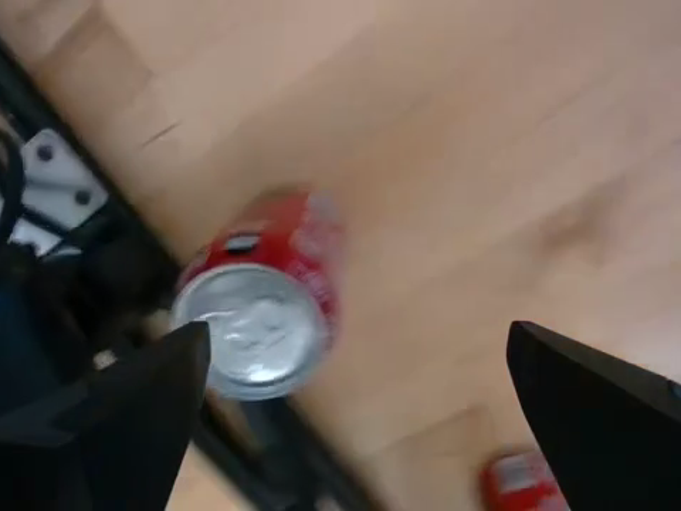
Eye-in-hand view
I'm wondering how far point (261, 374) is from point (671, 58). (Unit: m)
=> 0.263m
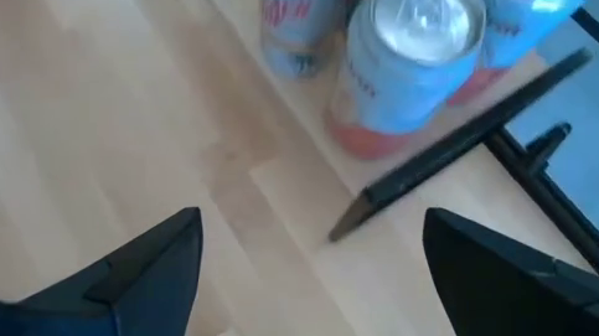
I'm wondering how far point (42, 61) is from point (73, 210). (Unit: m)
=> 0.193m
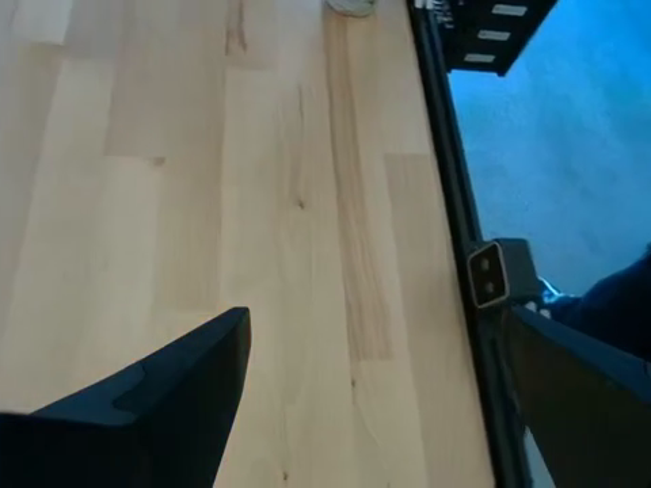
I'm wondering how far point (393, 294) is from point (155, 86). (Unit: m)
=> 0.276m
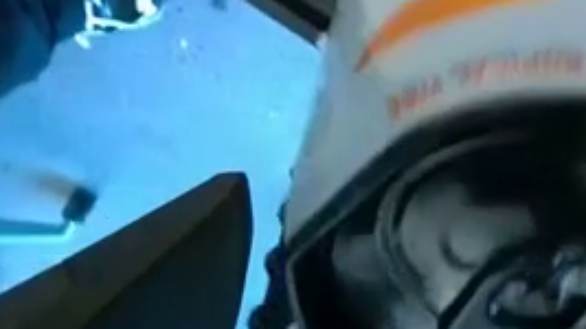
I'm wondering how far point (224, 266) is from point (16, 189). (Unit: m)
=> 1.366m
